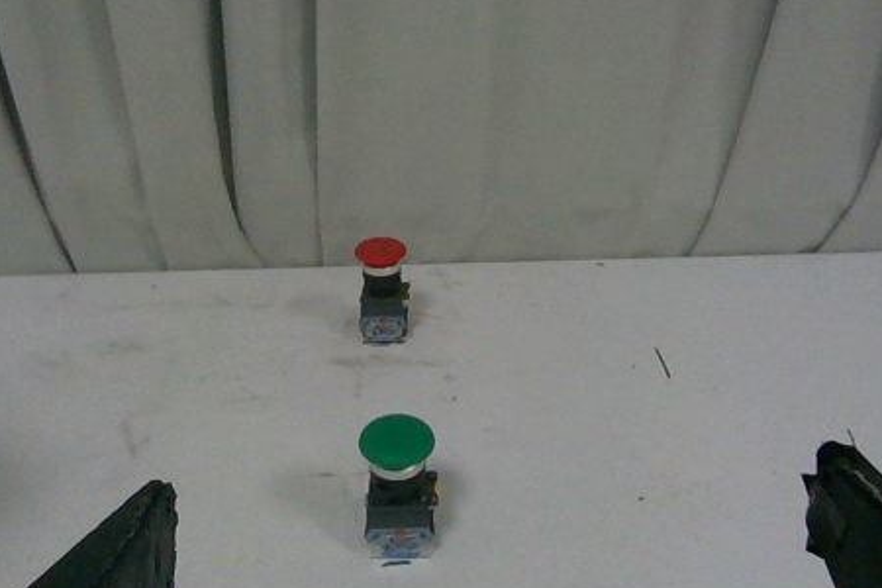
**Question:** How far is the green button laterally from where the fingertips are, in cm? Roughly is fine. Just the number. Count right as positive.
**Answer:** -1

